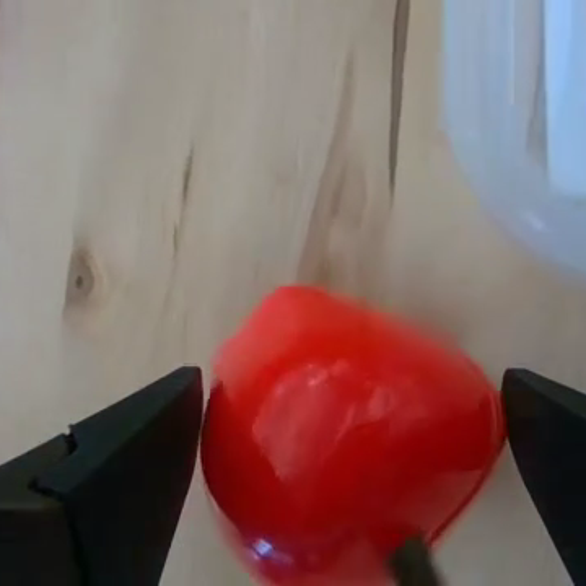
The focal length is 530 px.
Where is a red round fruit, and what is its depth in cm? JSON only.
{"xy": [350, 430], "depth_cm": 8.3}
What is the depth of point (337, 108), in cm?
14.1
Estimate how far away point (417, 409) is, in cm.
8.6
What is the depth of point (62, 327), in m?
0.146
